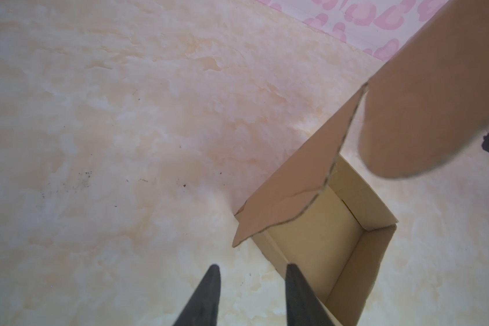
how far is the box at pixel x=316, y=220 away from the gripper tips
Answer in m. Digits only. 0.209
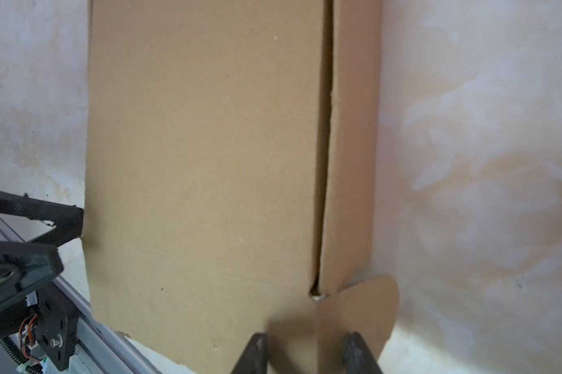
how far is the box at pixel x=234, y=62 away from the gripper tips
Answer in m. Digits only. 0.099
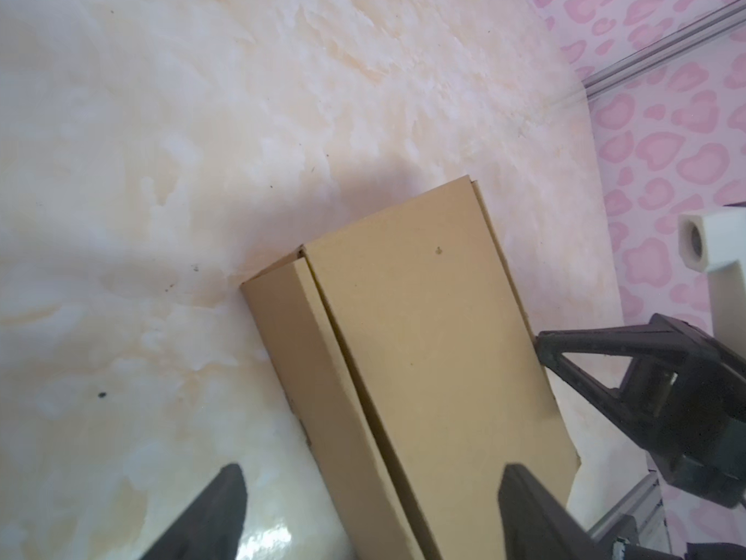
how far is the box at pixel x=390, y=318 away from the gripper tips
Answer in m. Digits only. 0.073
